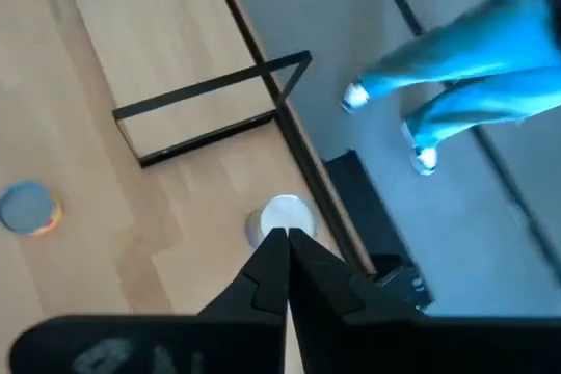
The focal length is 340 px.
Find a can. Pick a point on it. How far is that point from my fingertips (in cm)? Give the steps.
Where the fingertips would meet: pixel (279, 242), depth ≈ 10.9 cm
Can: pixel (28, 209), depth ≈ 39.9 cm
Forward = object depth - fingertip depth = 39.9 - 10.9 = 29.0 cm
Right of the fingertips ≈ -27.2 cm
Down from the fingertips ≈ 1.0 cm
Distance = √(forward² + right² + down²) = √(29.0² + (-27.2)² + 1.0²) = 39.8 cm
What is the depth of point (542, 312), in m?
1.527
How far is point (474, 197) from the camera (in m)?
1.583
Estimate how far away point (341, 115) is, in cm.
153.4
